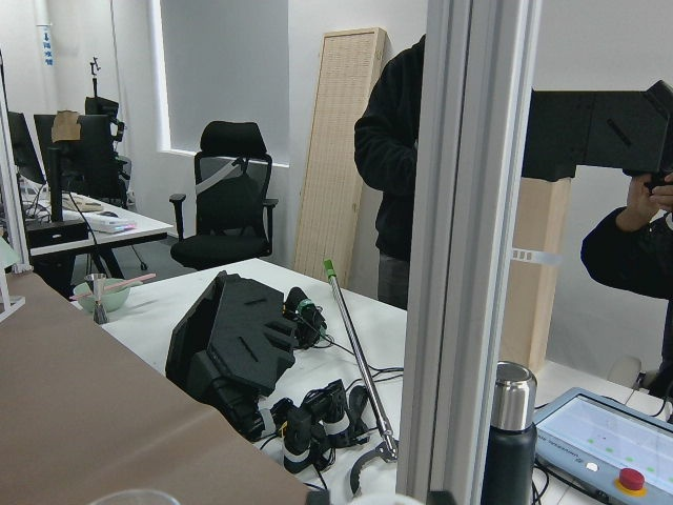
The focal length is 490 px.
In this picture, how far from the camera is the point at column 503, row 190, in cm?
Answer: 30.4
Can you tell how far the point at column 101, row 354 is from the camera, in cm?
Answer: 82.1
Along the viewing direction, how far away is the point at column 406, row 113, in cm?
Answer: 134.1
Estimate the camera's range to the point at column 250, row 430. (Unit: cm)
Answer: 76.2
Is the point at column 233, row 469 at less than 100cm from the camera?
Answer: Yep
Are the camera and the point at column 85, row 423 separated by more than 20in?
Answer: Yep
